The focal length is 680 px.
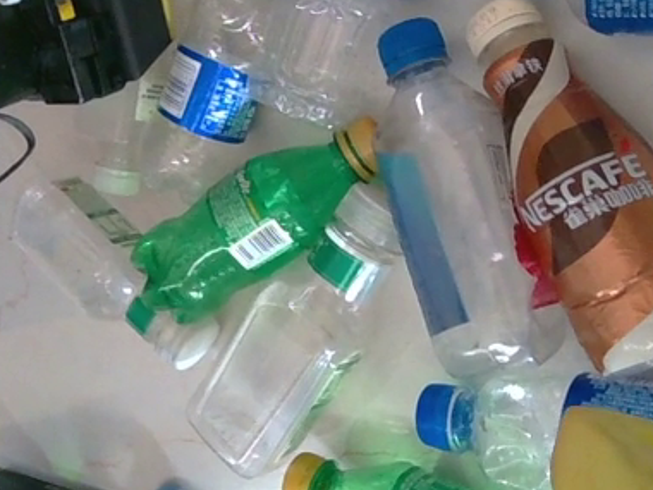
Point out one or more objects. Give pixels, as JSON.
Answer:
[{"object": "clear square bottle", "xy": [296, 353]}]

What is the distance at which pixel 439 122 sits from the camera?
1.021 ft

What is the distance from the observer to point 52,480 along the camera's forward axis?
55.6 cm

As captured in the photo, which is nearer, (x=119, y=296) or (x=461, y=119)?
(x=461, y=119)

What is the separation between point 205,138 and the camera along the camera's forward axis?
1.238 ft

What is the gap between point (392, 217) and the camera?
0.333 metres

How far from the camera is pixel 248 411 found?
36.1 cm

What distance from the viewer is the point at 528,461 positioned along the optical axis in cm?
29.7

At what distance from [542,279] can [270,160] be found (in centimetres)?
14.7

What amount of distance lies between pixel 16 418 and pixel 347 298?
15.26 inches

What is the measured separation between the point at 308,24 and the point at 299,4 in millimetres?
11

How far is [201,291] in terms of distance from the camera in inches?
14.70

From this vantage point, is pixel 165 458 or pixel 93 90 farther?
pixel 165 458

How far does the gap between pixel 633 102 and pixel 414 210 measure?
0.104 metres

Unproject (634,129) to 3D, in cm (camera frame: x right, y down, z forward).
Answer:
(12.2, -4.6, 28.1)

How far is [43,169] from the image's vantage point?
0.532 meters

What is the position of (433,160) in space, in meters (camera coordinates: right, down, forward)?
(0.047, -0.038, 0.308)

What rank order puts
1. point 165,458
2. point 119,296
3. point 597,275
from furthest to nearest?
1. point 165,458
2. point 119,296
3. point 597,275
